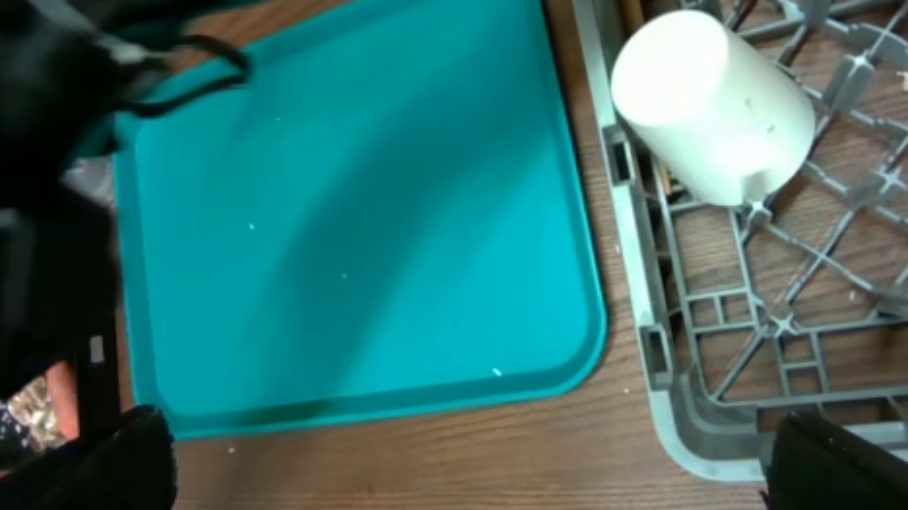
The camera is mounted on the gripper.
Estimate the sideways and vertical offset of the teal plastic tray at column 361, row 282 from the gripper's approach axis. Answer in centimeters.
Left 8 centimeters and down 17 centimeters.
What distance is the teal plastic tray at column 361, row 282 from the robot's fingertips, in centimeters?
About 38 centimeters.
